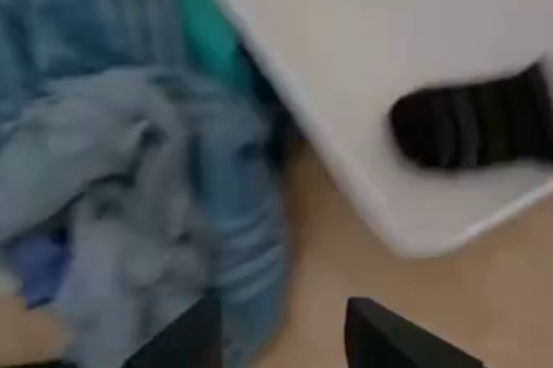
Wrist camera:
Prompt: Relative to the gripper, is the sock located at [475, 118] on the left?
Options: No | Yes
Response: No

